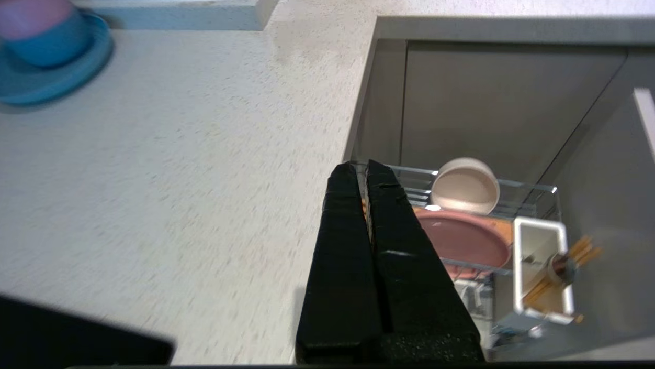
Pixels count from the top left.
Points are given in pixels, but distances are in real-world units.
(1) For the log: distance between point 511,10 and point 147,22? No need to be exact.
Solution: ~511 millimetres
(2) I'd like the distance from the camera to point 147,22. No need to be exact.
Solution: ~498 millimetres
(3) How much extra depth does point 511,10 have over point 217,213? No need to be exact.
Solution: ~132 millimetres
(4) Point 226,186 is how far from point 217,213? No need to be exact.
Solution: ~28 millimetres
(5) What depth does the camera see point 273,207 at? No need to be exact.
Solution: ~314 millimetres
